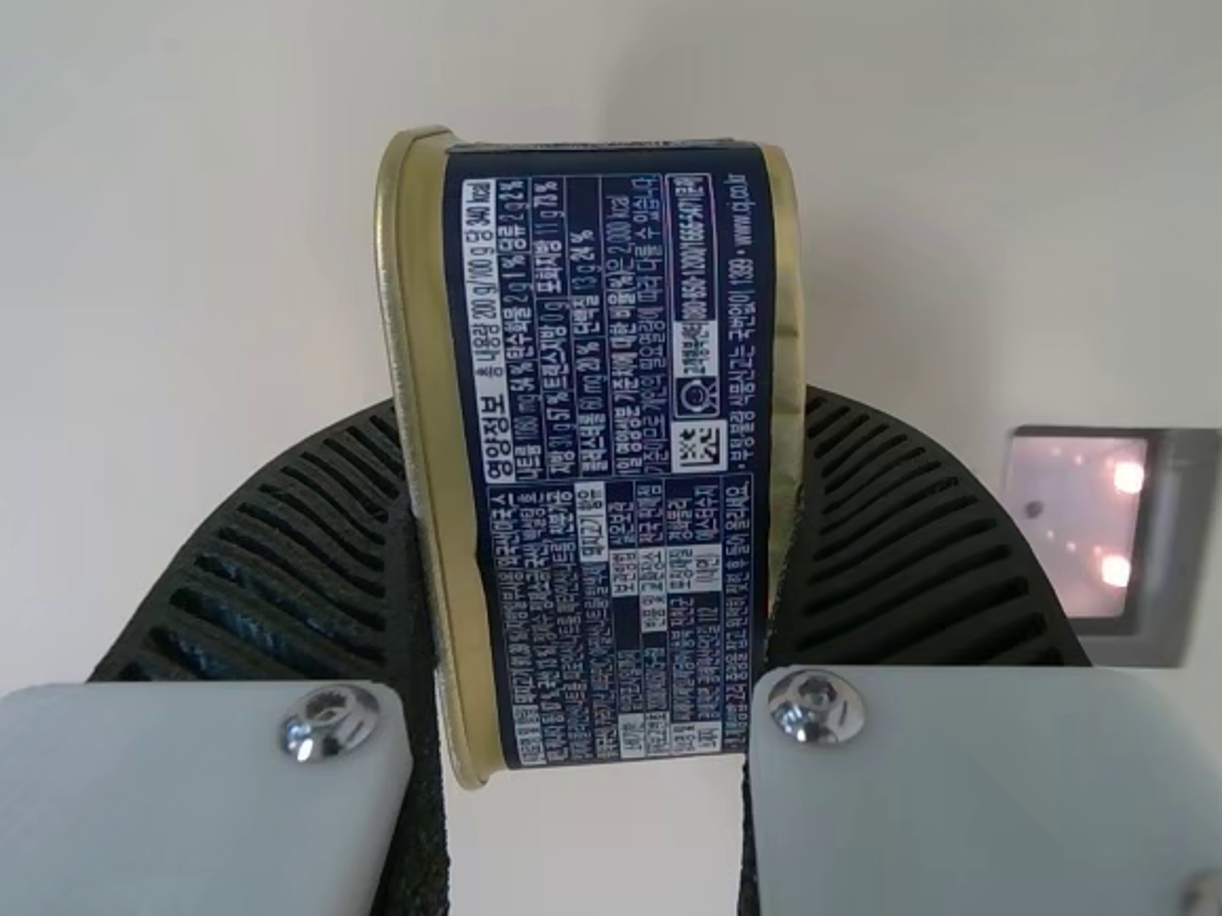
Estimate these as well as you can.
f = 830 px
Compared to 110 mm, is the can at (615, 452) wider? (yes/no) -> No.
